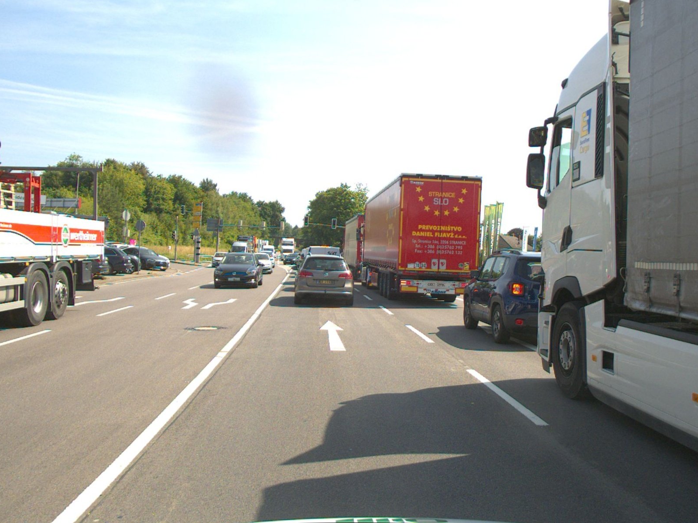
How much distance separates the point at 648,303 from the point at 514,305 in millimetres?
6315

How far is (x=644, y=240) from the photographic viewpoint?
659cm

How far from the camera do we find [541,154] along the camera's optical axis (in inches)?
339

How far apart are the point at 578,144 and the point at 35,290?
1078 cm

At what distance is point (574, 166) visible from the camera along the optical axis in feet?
25.3

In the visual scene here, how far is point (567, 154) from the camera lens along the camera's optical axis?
8.53m

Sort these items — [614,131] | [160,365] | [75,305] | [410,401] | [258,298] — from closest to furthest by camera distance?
[614,131] < [410,401] < [160,365] < [75,305] < [258,298]

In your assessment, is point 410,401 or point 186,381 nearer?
point 410,401

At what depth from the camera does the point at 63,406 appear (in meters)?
7.02

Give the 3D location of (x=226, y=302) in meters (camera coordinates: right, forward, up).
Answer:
(-3.62, 20.91, -1.17)

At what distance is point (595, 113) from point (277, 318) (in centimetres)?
1010

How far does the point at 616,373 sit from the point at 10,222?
34.2 ft

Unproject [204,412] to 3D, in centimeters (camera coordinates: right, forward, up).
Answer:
(-137, 669, -137)

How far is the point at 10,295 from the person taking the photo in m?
12.7

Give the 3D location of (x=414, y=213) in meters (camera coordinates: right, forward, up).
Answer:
(2.05, 22.08, 1.42)

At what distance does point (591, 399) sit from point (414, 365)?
2713mm

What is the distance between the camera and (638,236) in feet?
20.2

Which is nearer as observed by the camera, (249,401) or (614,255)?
(614,255)

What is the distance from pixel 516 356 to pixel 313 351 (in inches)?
123

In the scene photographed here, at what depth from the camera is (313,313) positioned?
1757 cm

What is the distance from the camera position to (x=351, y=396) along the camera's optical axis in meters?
7.58

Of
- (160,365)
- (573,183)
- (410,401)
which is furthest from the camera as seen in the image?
(160,365)

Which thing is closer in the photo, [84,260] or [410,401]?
[410,401]
